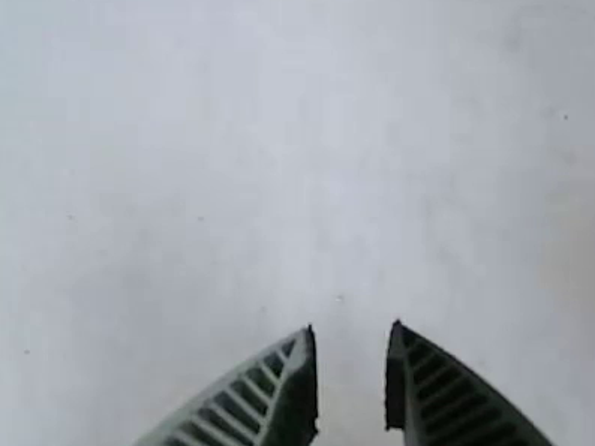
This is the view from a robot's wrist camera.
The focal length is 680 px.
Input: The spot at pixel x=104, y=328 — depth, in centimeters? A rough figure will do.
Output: The z-distance from the camera to the spot at pixel x=104, y=328 is 22 cm.
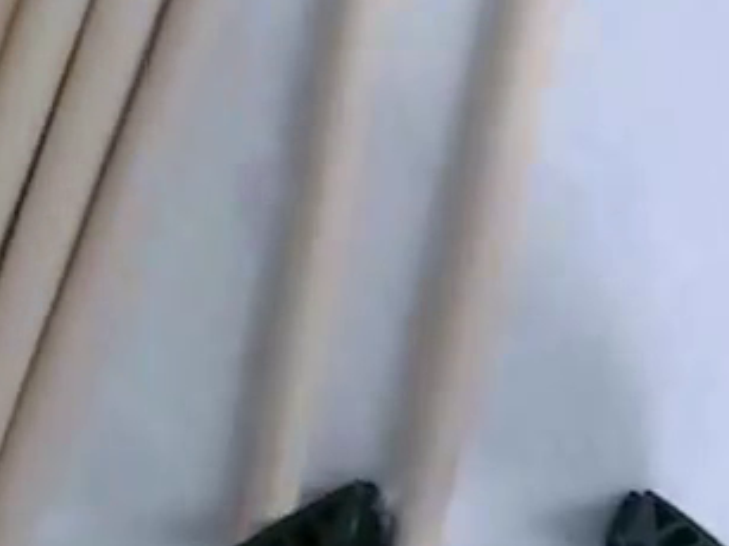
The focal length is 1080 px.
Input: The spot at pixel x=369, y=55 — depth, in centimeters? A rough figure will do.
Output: The z-distance from the camera to the spot at pixel x=369, y=55 is 12 cm.
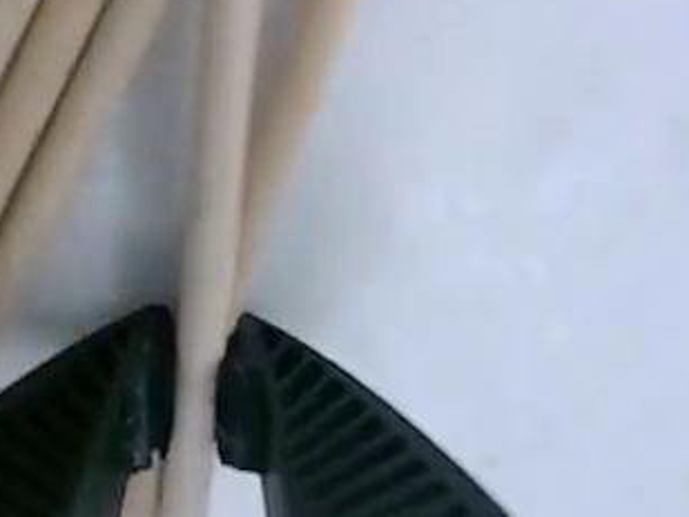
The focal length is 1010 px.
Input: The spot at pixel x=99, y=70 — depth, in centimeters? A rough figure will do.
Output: The z-distance from the camera to the spot at pixel x=99, y=70 is 12 cm.
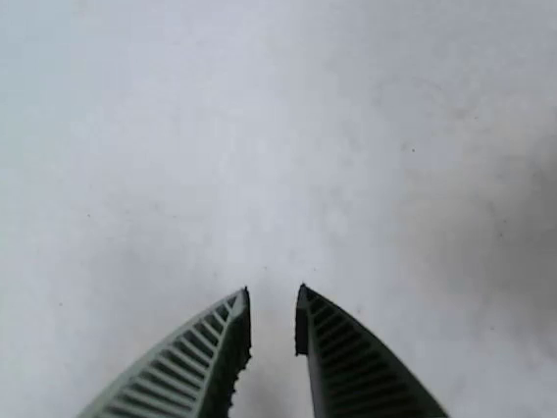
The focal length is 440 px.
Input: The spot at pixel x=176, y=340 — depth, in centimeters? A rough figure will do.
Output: The z-distance from the camera to the spot at pixel x=176, y=340 is 10 cm.
